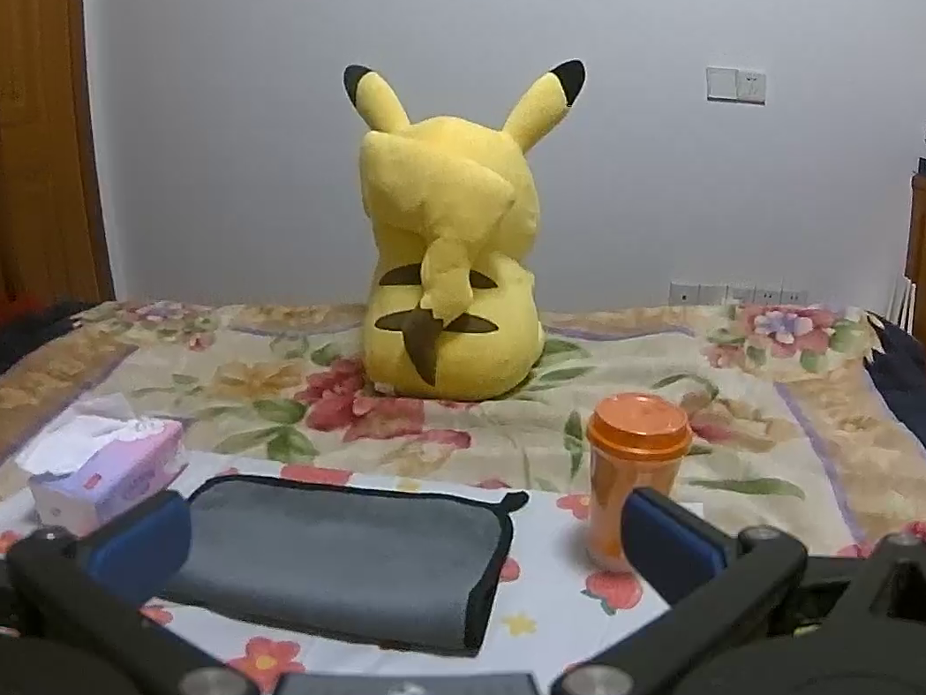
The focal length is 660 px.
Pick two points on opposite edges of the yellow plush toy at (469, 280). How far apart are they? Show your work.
Physical size ≈ 36.2 cm
Edges: (465, 121), (472, 400)
Size in the image = √((472 - 465)² + (400 - 121)²) = 279 px
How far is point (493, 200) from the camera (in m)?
0.761
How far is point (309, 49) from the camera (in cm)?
172.2
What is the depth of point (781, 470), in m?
0.629
